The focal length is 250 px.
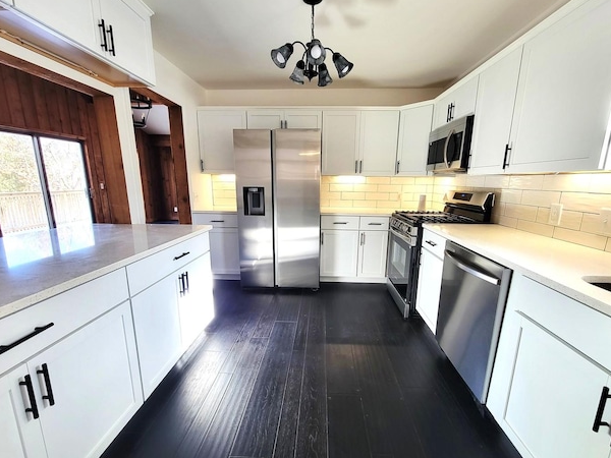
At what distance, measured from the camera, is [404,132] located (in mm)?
3170

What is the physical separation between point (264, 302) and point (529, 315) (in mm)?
2282

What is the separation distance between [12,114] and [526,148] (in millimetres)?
4287

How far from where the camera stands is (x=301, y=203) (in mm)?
2972

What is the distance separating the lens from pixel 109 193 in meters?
2.20

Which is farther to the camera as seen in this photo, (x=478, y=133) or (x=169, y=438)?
(x=478, y=133)

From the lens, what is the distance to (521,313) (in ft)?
3.91

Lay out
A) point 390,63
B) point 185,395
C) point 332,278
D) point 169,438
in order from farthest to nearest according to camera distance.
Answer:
point 332,278
point 390,63
point 185,395
point 169,438

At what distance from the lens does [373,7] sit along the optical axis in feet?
5.94

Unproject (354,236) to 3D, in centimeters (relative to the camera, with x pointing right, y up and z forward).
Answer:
(62, -10, 320)

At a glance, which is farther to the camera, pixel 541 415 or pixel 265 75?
pixel 265 75

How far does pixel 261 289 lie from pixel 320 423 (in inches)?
76.1

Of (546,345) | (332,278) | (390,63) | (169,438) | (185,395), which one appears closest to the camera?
(546,345)

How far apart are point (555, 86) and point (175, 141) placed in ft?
11.2

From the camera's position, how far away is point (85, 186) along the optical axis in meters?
3.41

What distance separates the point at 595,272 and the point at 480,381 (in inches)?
32.0

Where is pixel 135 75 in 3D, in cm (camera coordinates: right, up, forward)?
(-112, 101, 170)

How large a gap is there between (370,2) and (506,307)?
6.87 ft

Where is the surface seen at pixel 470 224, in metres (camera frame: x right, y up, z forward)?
(1.45, 0.04, 2.23)

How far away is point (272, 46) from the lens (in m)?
2.37

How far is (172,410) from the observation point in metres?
1.48

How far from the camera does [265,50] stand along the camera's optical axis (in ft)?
8.02
